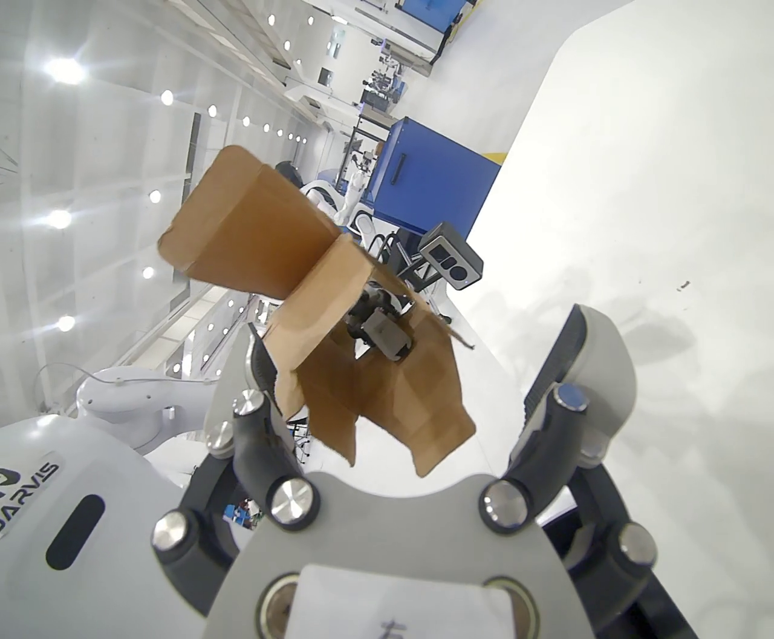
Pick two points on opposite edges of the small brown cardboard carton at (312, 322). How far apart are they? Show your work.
True span ~ 19.4 cm
Opposite edges: (182, 207), (455, 448)
Apparent span = sqrt((455 - 182)**2 + (448 - 207)**2) = 364 px
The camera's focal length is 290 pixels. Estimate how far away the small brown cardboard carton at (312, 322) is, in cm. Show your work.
Distance from the camera = focal length * true span / apparent span = 290 * 19.4 / 364 = 15.5 cm
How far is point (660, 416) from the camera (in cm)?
25.3
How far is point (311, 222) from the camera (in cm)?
17.8
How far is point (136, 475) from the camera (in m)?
0.293
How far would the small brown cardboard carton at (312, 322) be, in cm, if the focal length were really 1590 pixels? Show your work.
Distance from the camera = focal length * true span / apparent span = 1590 * 19.4 / 364 = 84.7 cm
